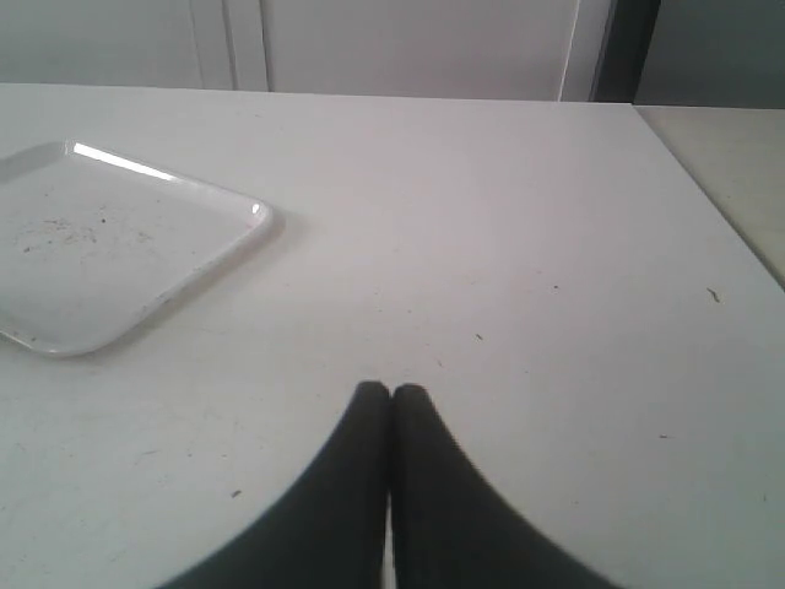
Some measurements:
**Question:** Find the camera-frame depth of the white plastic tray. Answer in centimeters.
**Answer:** 44 centimetres.

